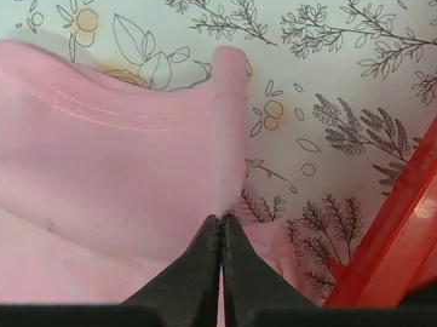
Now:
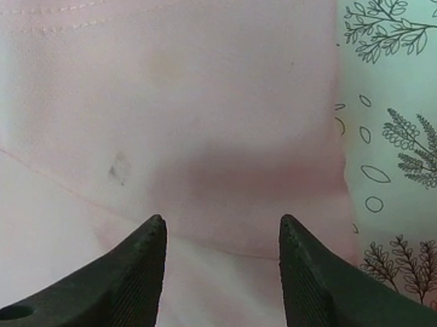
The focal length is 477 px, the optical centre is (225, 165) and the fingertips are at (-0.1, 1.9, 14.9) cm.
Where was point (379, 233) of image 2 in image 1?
[313, 192]
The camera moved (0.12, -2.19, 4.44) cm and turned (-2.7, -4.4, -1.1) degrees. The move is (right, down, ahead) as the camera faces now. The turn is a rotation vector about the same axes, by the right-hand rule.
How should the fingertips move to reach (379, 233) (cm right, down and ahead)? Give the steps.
Match in image 1: (313, 192)
Lens distortion: small
Corrected for the turn = (313, 192) rotated by (2.7, 4.4, 1.1) degrees = (351, 172)
Parallax in y = 172 - 233 = -61 px
Pixels from centre = 172 - 165 = 7 px
Depth = (focal length × move down - pixels from centre × move ahead) / parallax = (477 × (-2.19) - 7 × 4.44) / (-61) = (-1044.63 - 31.08) / (-61) = -1075.71 / (-61) = 17.6 cm
Right of the camera = (x - centre x) × depth / focal length = (379 - 225) × 17.6 / 477 = 5.7 cm
Down from the camera = (y - centre y) × depth / focal length = (233 - 165) × 17.6 / 477 = 2.5 cm
From the fingertips = (right, down, depth) - fingertips = (5.7, 2.5, 17.6) - (-0.1, 1.9, 14.9) = (5.8, 0.6, 2.7) cm
Between the fingers? no
